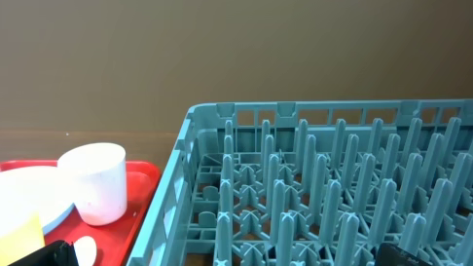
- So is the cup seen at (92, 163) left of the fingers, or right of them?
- Left.
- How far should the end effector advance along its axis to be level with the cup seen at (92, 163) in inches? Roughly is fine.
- 10 inches.
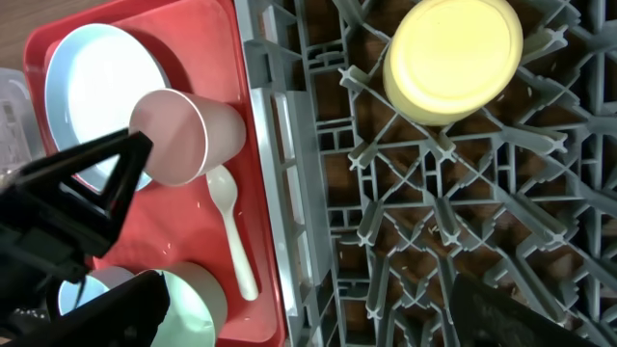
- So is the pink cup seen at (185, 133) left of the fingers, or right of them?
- Left.
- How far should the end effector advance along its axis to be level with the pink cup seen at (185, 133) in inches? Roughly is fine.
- 7 inches.
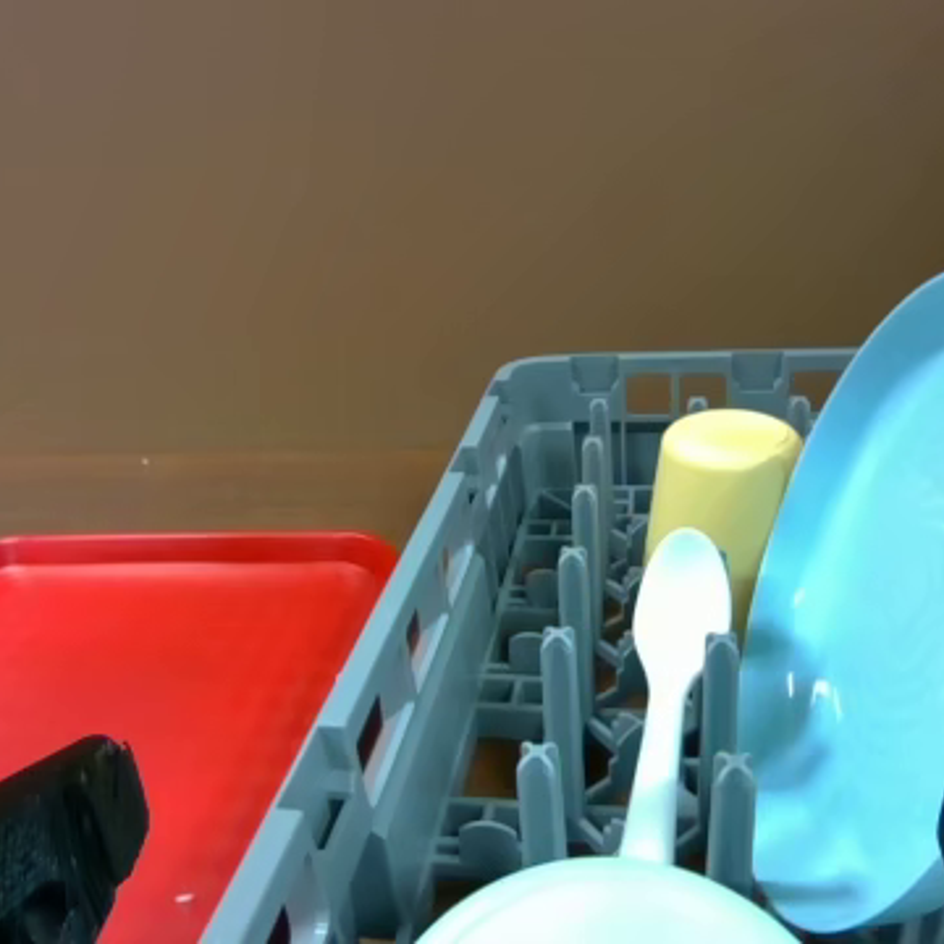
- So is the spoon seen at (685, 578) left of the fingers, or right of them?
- Right.
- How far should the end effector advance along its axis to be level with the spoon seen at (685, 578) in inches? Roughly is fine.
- 7 inches.
